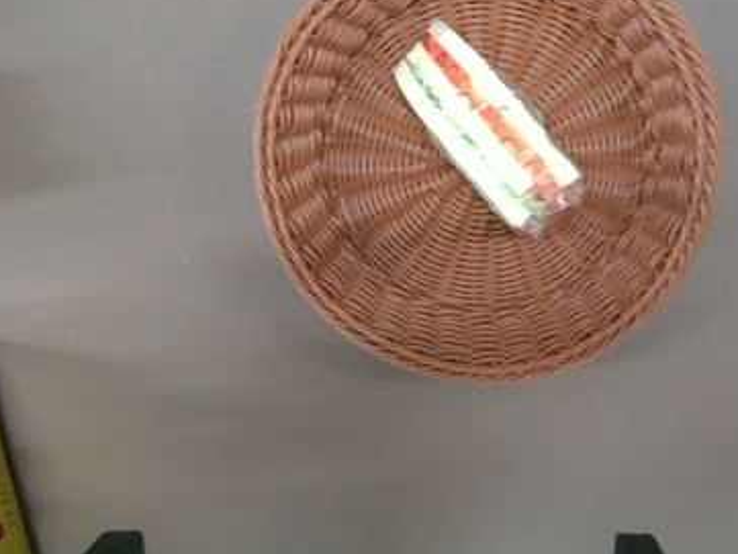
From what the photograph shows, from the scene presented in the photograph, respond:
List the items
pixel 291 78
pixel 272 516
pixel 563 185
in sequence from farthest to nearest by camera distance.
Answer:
pixel 272 516 > pixel 291 78 > pixel 563 185

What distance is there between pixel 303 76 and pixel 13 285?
0.284 meters

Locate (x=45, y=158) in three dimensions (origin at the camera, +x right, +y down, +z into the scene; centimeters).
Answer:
(-22.8, -8.4, 59.0)

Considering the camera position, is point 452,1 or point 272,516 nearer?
point 452,1

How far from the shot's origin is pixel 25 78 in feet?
1.889

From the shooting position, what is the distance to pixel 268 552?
0.658 m

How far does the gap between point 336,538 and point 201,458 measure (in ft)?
0.414

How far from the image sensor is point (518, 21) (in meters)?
0.506

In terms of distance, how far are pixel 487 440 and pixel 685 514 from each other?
6.66 inches

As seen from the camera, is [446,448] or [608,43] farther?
[446,448]

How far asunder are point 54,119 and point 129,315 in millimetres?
150

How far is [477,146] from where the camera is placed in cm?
44.8

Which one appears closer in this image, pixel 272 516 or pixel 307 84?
pixel 307 84

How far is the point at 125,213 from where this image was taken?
1.948 feet

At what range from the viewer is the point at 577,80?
51.0 cm

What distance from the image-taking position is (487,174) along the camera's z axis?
442mm

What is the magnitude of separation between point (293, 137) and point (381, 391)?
20.4 cm

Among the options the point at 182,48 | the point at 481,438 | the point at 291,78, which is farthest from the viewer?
the point at 481,438

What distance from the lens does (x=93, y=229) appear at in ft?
1.970

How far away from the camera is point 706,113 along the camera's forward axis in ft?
1.529

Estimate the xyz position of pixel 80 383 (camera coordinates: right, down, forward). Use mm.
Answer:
(-222, 83, 637)

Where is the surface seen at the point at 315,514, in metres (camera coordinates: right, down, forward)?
(-0.042, 0.191, 0.642)

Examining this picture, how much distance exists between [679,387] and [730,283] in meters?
0.087
